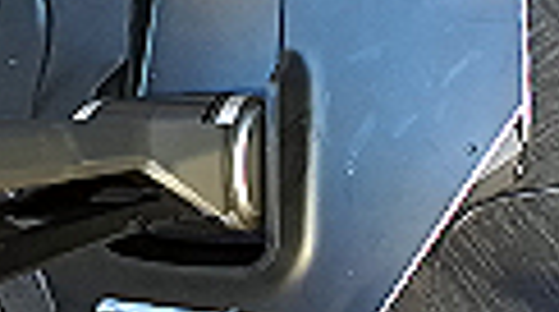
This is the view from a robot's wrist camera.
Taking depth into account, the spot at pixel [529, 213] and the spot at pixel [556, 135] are 0.121 meters apart.
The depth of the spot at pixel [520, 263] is 0.594 meters.
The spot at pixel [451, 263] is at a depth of 0.626 meters.
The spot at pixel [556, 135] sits 0.567 meters from the camera.
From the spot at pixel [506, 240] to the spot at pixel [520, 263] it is 0.041 meters.
